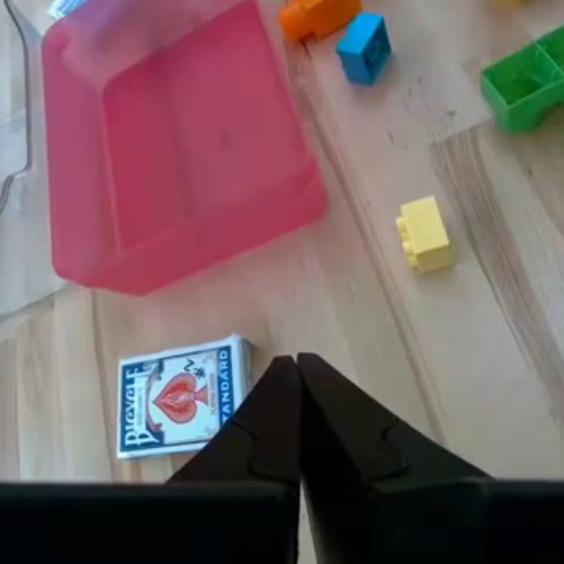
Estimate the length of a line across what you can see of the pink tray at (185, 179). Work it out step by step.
True size ≈ 19.1 cm
Edge pixels: (47, 150), (302, 137)
Size in pixels = √((302 - 47)² + (150 - 137)²) = 255 px
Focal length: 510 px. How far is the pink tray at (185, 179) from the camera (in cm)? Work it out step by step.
Distance from the camera = focal length × true size / size in pixels = 510 × 19.1 / 255 = 38.2 cm
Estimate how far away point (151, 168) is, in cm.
42.1
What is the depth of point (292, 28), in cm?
38.1
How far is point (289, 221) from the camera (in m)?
0.334
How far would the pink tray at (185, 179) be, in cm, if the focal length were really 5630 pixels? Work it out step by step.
Distance from the camera = focal length × true size / size in pixels = 5630 × 19.1 / 255 = 421.7 cm
